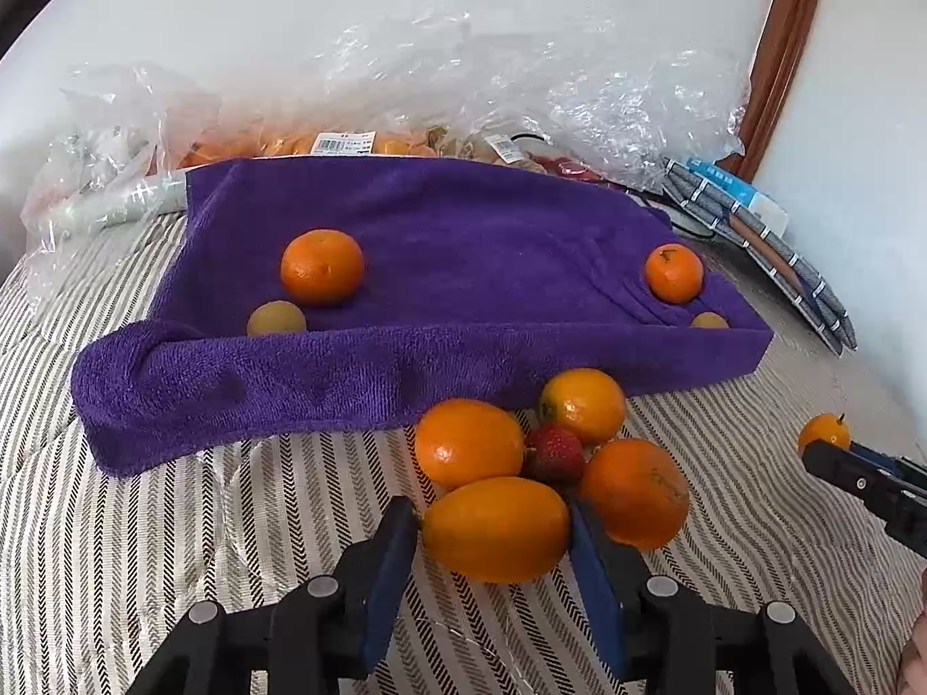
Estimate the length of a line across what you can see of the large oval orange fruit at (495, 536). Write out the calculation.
Physical span ≈ 2.9 cm
Endpoints: (495, 478), (495, 582)
Span in pixels = 582 - 478 = 104 px
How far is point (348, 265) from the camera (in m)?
0.17
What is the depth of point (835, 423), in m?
0.16
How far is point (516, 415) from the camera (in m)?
0.17
